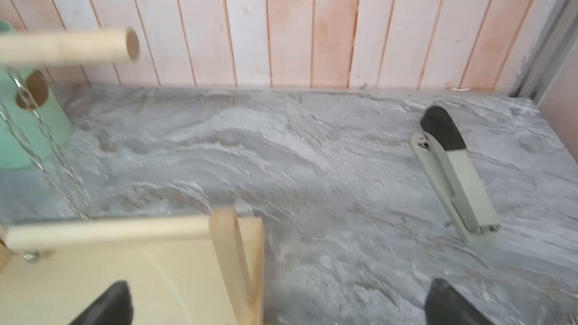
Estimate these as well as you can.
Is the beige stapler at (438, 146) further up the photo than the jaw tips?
yes
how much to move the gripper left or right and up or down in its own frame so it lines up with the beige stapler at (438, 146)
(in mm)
187 to the right, 114 down
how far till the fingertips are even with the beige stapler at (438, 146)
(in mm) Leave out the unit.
270
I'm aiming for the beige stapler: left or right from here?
right
